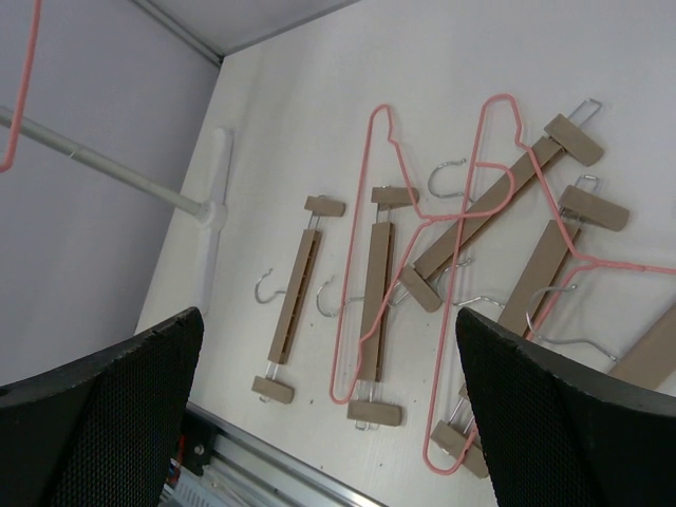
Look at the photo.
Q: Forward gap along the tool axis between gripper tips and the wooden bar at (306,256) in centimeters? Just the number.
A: 28.5
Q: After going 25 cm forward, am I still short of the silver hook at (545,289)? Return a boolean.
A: False
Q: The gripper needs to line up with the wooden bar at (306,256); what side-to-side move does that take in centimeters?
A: left 3.8
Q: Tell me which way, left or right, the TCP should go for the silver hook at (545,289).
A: right
